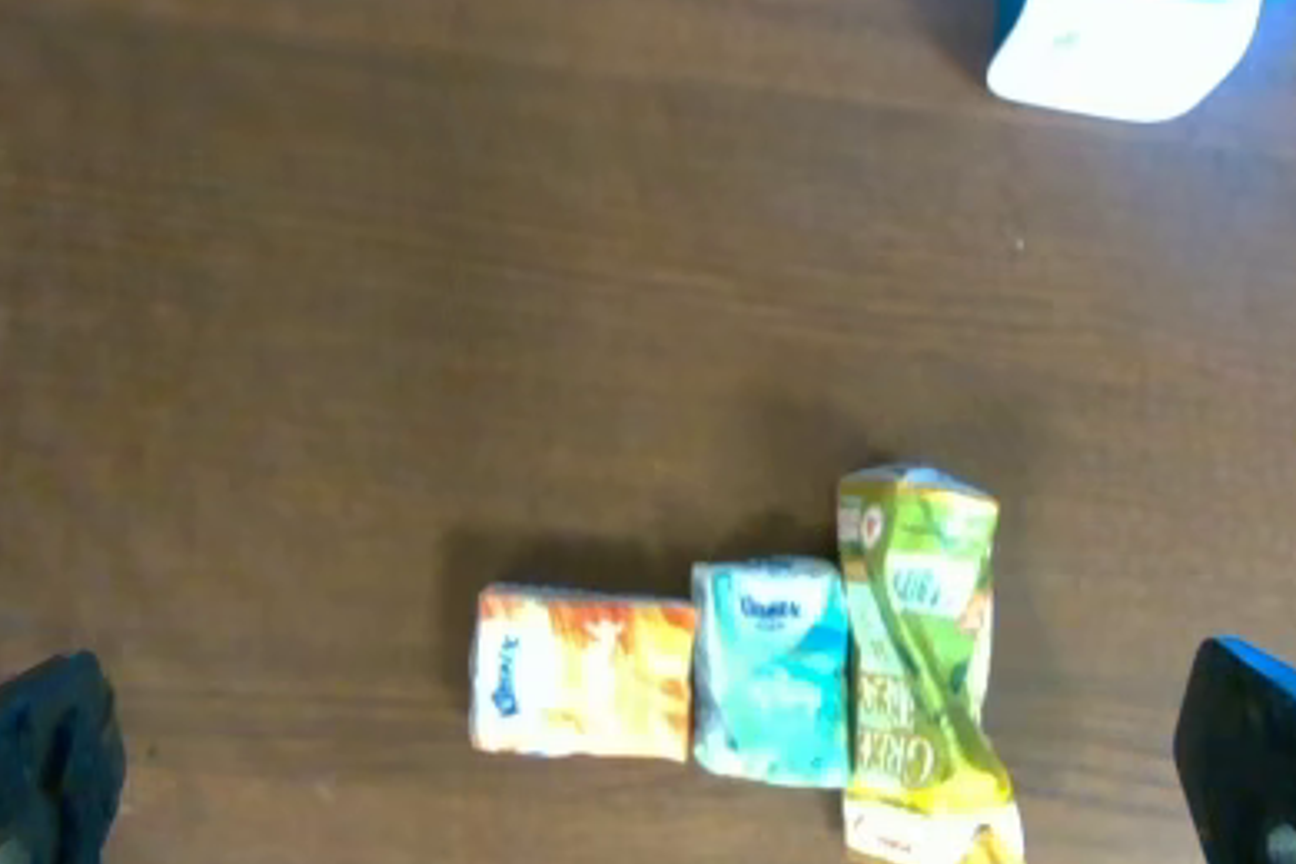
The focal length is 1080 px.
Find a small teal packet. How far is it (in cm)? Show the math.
Location: (769, 659)
Endpoints: (769, 559), (769, 782)
Size in pixels = 782 - 559 = 223 px
Physical size ≈ 7.4 cm
Distance = focal length · physical size / size in pixels = 1080 · 7.4 / 223 = 35.8 cm
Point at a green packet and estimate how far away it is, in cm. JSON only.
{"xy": [932, 802], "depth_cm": 34.8}
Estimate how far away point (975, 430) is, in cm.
42.7
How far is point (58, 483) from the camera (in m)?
0.388
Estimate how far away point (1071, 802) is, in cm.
39.9
